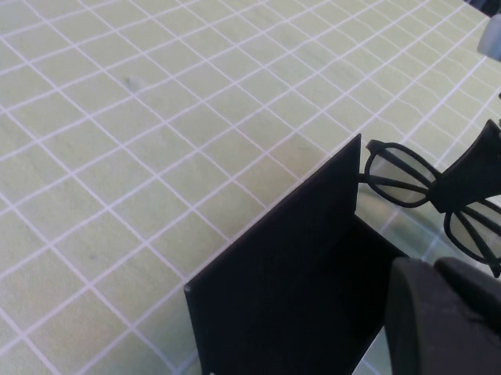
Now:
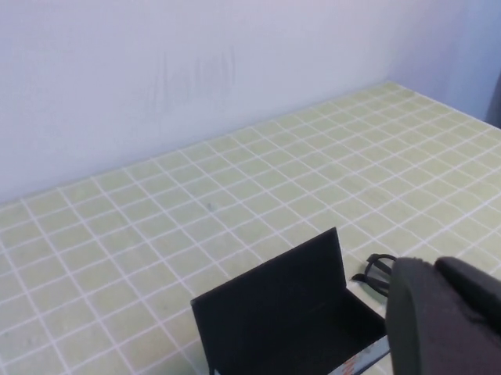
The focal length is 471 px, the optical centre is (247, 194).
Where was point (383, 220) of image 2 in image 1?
[359, 108]
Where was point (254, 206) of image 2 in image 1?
[194, 85]
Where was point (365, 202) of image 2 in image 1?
[333, 83]
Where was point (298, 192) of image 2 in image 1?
[248, 65]
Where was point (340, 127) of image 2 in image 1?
out of view
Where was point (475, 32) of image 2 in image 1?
out of view
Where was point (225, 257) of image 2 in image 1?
[169, 166]
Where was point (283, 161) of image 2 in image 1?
[219, 15]
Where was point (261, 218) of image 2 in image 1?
[207, 104]
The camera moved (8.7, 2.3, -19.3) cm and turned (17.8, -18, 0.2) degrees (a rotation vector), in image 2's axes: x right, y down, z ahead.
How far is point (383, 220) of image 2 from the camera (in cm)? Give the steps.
Same point in image 1: (359, 108)
Lens distortion: small
With the camera's turn undone = (359, 108) rotated by (-17.8, 18, -0.2) degrees = (533, 255)
Disparity in x = 533 − 383 = 150 px
Pixels from centre = 533 − 247 = 286 px
Depth = (focal length × move right − pixels from centre × move ahead) / disparity = (471 × 8.7 − 286 × (-19.3)) / 150 = (4097.7 − (-5519.8)) / 150 = 9617.5 / 150 = 64.1 cm
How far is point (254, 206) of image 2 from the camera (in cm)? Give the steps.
Same point in image 1: (194, 85)
Lens distortion: small
With the camera's turn undone = (194, 85) rotated by (-17.8, 18, -0.2) degrees = (344, 234)
Disparity in x = 344 − 254 = 90 px
Pixels from centre = 344 − 247 = 97 px
Depth = (focal length × move right − pixels from centre × move ahead) / disparity = (471 × 8.7 − 97 × (-19.3)) / 90 = (4097.7 − (-1872.1)) / 90 = 5969.8 / 90 = 66.3 cm
